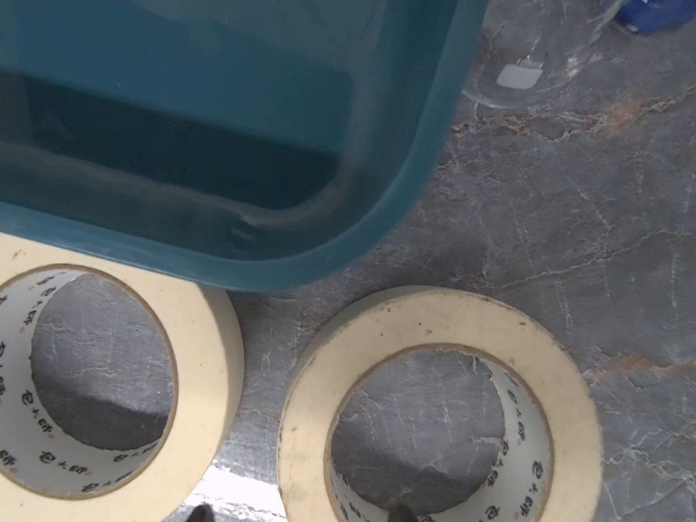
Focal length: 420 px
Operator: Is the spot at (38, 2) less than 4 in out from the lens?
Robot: no
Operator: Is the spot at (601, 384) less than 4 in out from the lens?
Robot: no
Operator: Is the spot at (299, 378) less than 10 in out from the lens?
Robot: yes
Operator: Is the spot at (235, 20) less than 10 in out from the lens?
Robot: yes
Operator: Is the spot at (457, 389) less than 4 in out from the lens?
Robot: no
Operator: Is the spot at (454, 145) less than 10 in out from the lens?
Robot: yes
